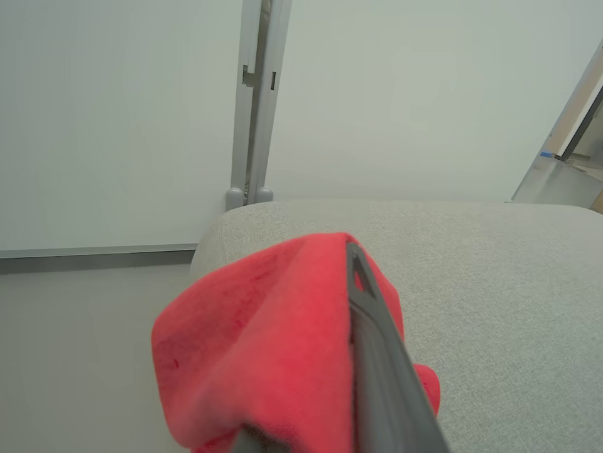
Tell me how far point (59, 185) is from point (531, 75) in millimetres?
1204

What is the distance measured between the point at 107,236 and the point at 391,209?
62.6 centimetres

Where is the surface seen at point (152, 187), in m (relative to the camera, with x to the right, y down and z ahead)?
(-0.320, -0.084, 0.693)

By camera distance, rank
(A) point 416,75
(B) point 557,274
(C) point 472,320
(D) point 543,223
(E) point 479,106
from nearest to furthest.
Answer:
(C) point 472,320
(B) point 557,274
(D) point 543,223
(A) point 416,75
(E) point 479,106

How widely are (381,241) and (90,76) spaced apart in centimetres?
57.1

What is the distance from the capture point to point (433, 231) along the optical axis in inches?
18.86

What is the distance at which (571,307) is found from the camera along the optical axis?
0.370m

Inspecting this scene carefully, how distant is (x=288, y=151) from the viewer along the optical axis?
2.435 feet

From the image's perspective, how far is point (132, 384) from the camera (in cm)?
56.2

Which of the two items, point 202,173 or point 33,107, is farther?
point 202,173

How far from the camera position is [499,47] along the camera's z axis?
736mm

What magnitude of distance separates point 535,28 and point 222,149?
0.861 metres

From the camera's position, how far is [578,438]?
22.7 centimetres

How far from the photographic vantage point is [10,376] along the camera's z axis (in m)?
0.533

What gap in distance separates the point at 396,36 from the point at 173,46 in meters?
0.460

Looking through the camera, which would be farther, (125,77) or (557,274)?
(125,77)

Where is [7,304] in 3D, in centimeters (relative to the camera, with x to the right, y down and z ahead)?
(-58.7, 15.7, 64.3)

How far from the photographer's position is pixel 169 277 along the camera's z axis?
786 mm

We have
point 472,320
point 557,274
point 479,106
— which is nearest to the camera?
point 472,320

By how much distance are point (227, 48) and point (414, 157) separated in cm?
55.4

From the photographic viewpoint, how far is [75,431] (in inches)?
19.11

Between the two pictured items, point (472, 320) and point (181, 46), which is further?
point (181, 46)

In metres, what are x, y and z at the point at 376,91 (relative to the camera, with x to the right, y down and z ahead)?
(0.179, -0.321, 0.717)
